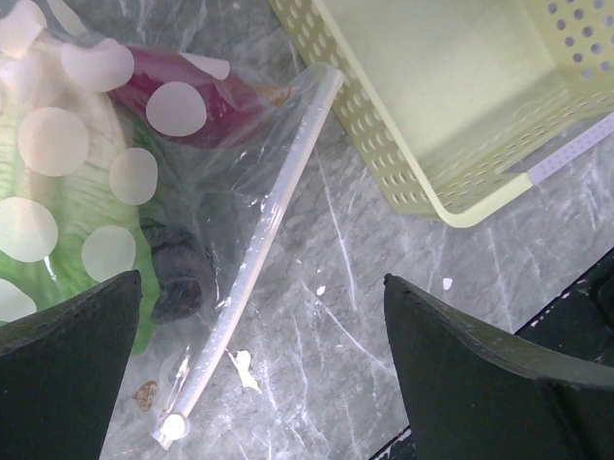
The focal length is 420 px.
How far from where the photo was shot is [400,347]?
129 mm

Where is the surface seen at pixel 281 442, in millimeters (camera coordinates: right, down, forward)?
(-20, 165, 321)

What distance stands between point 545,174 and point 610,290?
0.566 ft

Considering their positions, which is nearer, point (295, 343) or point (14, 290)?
point (14, 290)

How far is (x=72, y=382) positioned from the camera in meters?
0.096

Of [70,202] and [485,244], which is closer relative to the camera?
[70,202]

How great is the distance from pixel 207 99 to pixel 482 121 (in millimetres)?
247

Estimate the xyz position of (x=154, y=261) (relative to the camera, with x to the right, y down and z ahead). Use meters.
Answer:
(-0.086, 0.018, 0.229)

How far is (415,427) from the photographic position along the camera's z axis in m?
0.117

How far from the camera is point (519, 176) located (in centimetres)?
27.0

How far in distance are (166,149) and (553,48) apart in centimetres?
33.7

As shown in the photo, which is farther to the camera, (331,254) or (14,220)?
(331,254)

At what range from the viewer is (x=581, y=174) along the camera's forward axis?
14.94 inches

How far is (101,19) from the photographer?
11.46 inches

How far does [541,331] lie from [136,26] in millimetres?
409

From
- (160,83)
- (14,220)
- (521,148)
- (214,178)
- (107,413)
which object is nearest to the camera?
(107,413)

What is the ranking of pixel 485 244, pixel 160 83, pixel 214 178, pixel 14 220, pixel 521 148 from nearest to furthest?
pixel 14 220 → pixel 160 83 → pixel 214 178 → pixel 521 148 → pixel 485 244

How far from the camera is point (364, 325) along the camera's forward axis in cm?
33.5

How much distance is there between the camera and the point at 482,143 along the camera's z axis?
1.169 ft

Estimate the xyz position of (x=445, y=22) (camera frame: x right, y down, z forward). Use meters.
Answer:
(0.112, -0.170, 0.348)

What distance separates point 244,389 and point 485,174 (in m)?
0.240

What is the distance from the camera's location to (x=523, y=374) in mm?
68

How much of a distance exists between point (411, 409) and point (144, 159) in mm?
166
